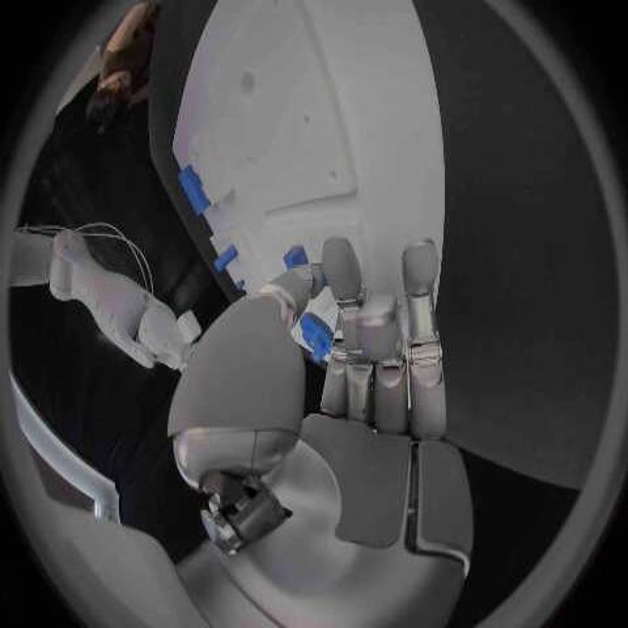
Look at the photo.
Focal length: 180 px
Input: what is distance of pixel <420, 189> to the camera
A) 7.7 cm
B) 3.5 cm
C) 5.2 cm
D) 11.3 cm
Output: A
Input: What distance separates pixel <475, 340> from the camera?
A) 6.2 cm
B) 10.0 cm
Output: B
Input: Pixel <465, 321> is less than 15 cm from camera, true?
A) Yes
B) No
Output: A
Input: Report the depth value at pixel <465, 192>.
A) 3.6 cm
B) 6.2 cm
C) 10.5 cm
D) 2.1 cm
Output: B
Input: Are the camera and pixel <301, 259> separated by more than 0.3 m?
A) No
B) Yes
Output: A
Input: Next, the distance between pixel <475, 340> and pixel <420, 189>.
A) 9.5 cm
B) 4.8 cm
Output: A
